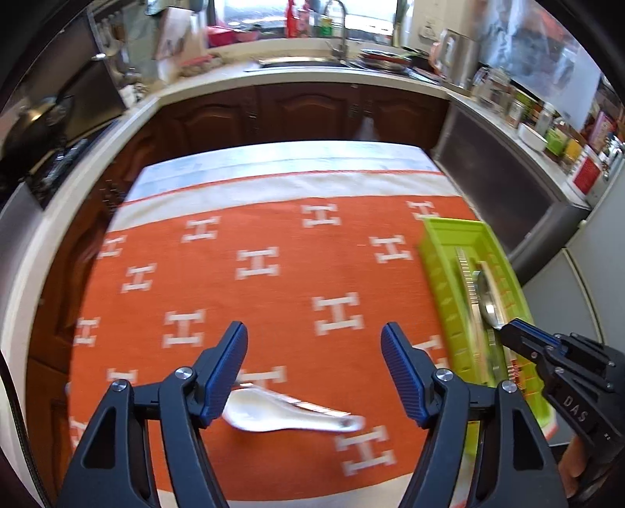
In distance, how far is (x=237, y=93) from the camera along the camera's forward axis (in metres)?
0.611

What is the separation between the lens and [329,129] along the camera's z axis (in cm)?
78.4

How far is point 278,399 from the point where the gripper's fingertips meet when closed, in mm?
114

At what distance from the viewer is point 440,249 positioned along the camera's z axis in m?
0.251

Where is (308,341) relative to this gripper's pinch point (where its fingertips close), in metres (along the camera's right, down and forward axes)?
(-0.003, 0.042, 0.105)

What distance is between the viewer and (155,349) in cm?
21.7

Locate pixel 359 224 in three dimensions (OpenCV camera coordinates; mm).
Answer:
(68, -58, 331)

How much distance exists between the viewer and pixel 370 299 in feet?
0.869

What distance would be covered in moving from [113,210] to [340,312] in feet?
1.814

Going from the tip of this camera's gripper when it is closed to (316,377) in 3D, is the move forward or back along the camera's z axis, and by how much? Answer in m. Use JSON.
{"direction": "forward", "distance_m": 0.084}

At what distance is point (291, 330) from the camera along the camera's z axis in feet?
0.794

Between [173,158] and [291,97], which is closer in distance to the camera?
[291,97]

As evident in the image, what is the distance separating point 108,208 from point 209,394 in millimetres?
568

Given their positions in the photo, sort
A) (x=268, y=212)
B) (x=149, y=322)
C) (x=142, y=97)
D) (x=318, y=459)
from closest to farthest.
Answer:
1. (x=318, y=459)
2. (x=149, y=322)
3. (x=268, y=212)
4. (x=142, y=97)

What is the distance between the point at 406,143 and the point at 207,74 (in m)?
0.887

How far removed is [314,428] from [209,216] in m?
0.308

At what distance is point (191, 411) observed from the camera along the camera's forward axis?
0.061 m

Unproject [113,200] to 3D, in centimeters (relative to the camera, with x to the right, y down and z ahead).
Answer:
(-46.8, -15.3, 41.0)

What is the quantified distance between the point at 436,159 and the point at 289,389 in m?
1.029

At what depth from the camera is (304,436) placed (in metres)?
0.180

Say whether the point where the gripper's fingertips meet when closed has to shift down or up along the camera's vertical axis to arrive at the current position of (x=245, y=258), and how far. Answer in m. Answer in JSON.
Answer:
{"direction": "up", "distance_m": 0.044}

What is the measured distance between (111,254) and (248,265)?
0.245 meters

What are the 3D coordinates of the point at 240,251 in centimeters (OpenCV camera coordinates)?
(-9.0, -1.7, 29.7)

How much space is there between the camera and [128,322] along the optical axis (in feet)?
0.756

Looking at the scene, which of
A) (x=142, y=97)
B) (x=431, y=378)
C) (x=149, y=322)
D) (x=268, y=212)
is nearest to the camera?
(x=431, y=378)

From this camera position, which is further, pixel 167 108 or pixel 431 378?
pixel 167 108
